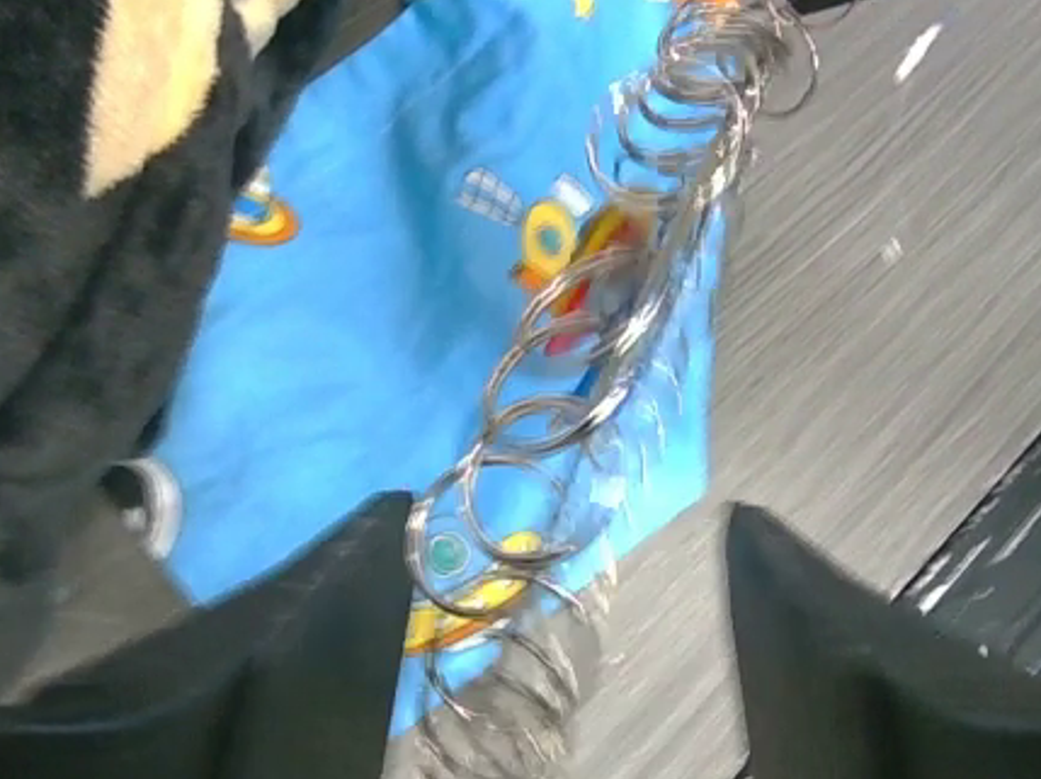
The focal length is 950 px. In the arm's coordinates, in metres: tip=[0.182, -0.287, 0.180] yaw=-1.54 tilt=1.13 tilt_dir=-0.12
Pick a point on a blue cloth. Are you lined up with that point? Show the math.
Blue cloth: pixel (367, 302)
Going straight down, the gripper lands at: (410, 572)
Error right in the picture ≈ -0.018 m
Error up in the picture ≈ 0.086 m
Picture right, in the arm's axes = (cos(yaw), sin(yaw)) = (cos(-1.54), sin(-1.54)) = (0.031, -1.000)
Picture up, in the arm's axes = (-sin(yaw), cos(yaw)) = (1.000, 0.031)
Move = error right * picture right + error up * picture up = -0.018 * (0.031, -1.000) + 0.086 * (1.000, 0.031) = (0.085, 0.021) m
New position = tip + move = (0.182, -0.287) + (0.085, 0.021) = (0.267, -0.266) m
Distance to move = sqrt(0.085^2 + 0.021^2) = 0.088 m
Lined up (within 0.02 m)? 0.088 >= 0.02, so no
